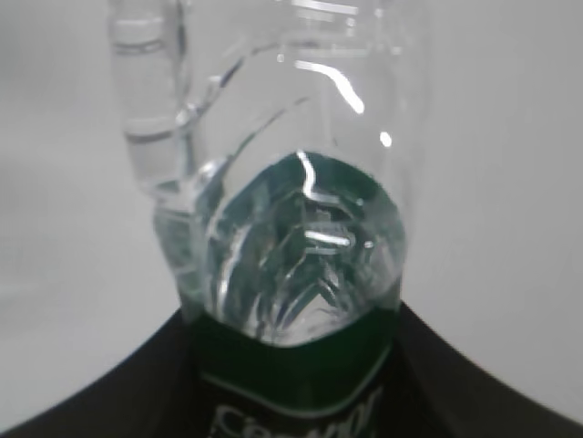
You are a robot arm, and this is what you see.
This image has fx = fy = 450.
**Depth estimate for the point at <10, 215>, please. No need to be exact.**
237 millimetres.

**Which one is more distant from the lens: the point at <523, 371> or the point at <75, 63>?**
The point at <523, 371>.

**What distance is there between the point at <58, 281> and the point at <75, 63>? No need to be exact.**
130 millimetres.

**From this vantage point, how far off is the point at <63, 81>? No need to be exact.**
261 millimetres.

**Is the point at <485, 342> or the point at <58, 281> the nearer one?**
The point at <58, 281>.

**Give the 3D distance separating the point at <10, 215> and the point at <63, 81>. No need to be exact.**
82 millimetres.

**Depth of the point at <111, 365> from the viewer? No need to be exact.**
320 millimetres.

**If you stretched a string from the point at <485, 342> straight to the point at <523, 371>, how long would it be? No need to be exact.**
43 millimetres.

